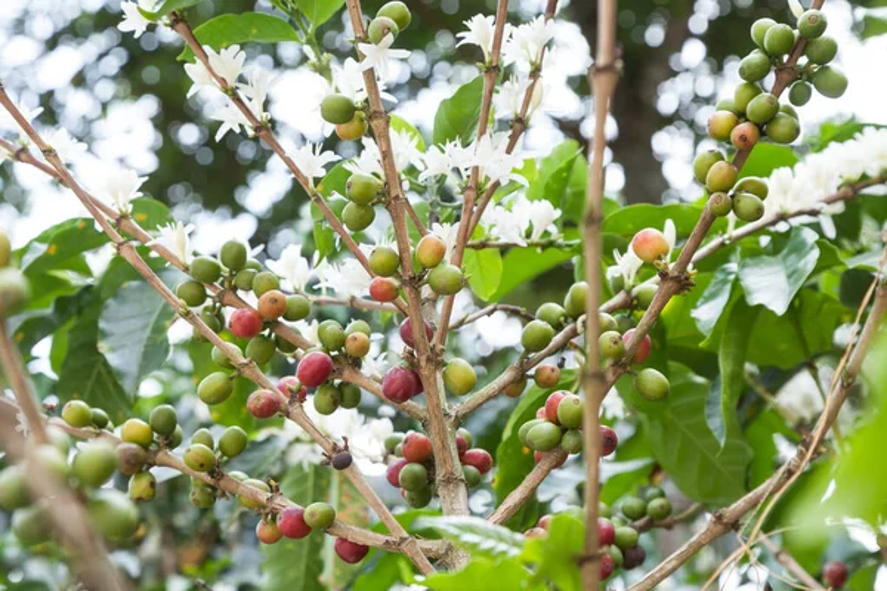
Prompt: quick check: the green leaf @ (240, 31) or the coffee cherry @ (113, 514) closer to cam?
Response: the coffee cherry

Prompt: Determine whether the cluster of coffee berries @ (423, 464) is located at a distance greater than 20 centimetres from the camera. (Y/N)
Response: Y

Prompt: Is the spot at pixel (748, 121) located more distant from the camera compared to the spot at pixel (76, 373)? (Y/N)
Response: N

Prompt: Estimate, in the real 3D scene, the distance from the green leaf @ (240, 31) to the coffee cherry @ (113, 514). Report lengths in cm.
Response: 24.6 centimetres

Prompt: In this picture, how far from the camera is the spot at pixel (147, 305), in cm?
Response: 72.3 centimetres

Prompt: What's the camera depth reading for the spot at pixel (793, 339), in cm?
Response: 74.3 centimetres

